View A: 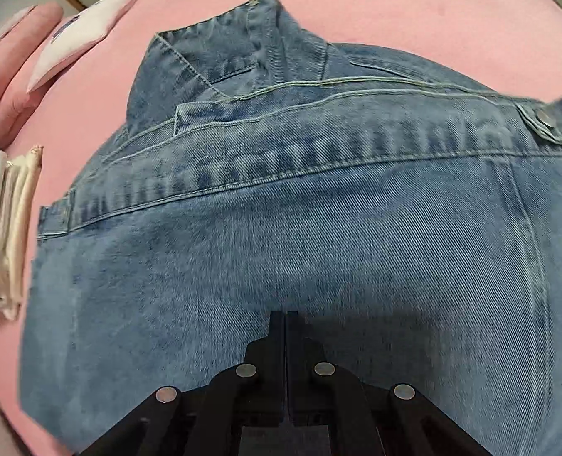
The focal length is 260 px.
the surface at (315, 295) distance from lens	13.2 cm
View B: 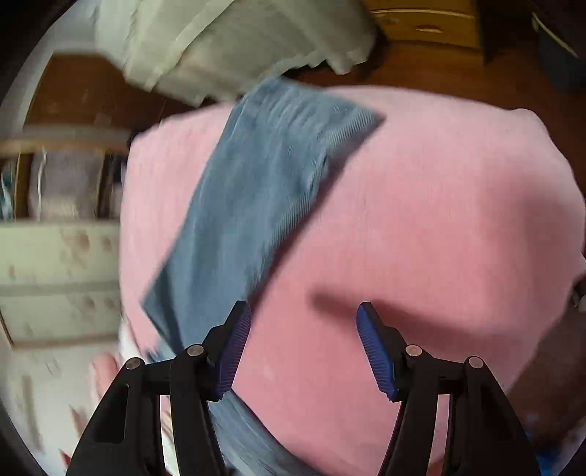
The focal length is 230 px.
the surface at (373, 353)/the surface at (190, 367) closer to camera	the surface at (190, 367)
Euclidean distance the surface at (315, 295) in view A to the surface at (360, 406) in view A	7.3 cm
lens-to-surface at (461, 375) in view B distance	5.7 cm
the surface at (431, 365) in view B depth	6.2 cm
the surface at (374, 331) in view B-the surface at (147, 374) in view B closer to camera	the surface at (147, 374) in view B
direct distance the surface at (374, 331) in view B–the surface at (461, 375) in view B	4.4 cm
